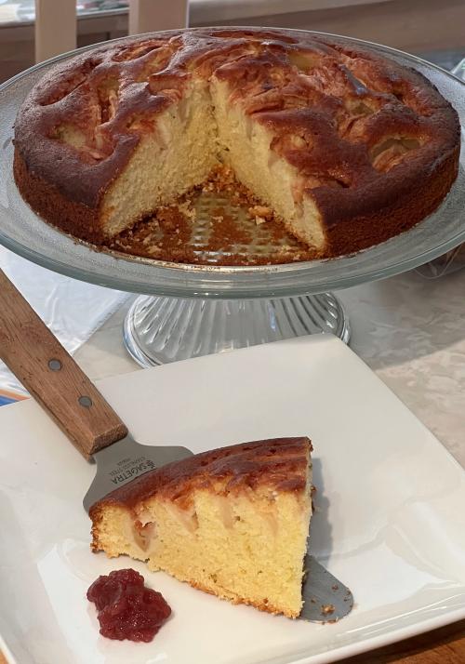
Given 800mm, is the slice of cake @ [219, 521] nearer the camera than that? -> yes
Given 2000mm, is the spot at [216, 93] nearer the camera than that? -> yes
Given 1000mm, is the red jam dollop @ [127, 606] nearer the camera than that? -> yes
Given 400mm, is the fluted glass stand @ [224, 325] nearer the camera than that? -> no
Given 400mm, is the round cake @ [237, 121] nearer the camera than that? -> no
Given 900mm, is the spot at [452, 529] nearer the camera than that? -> yes
